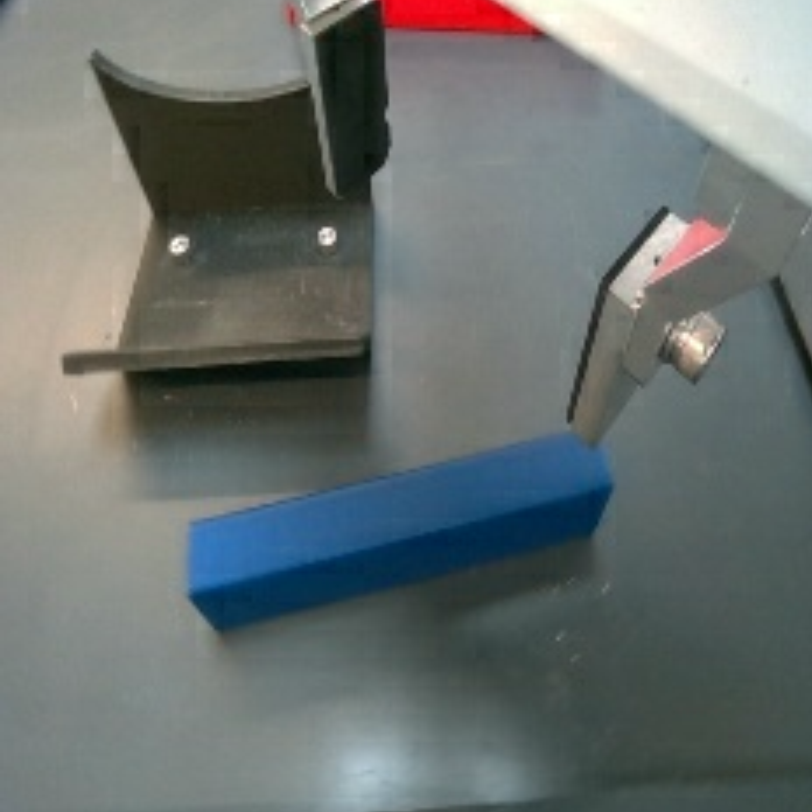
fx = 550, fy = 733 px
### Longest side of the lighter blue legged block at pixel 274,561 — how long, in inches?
5.8

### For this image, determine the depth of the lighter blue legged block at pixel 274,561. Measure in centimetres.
18.4

